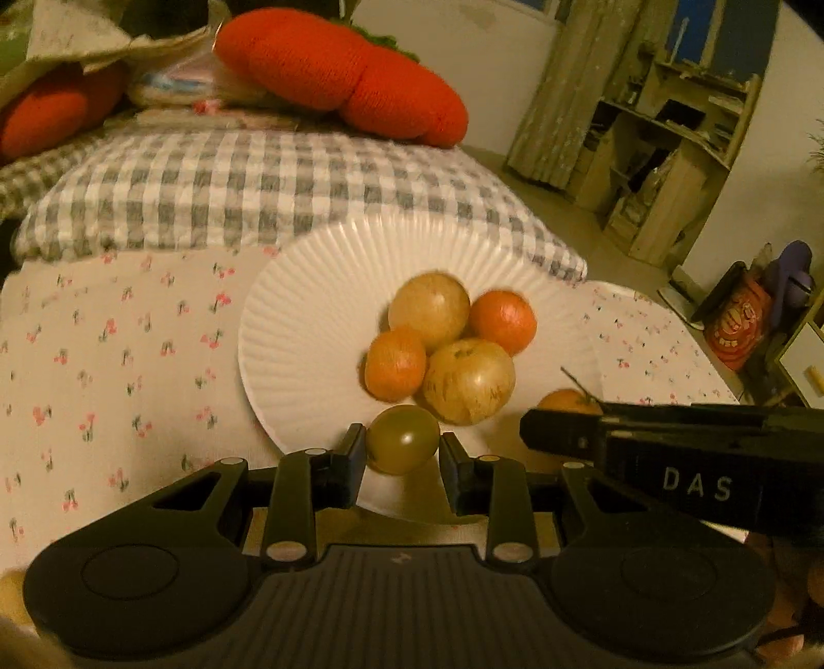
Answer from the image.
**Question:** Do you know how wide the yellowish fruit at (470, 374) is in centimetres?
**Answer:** about 4.8 cm

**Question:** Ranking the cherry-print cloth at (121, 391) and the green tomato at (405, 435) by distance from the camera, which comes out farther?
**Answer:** the cherry-print cloth

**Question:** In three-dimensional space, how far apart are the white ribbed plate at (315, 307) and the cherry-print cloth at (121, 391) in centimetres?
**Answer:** about 13.3 cm

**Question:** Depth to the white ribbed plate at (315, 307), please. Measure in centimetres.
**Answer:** about 22.8 cm

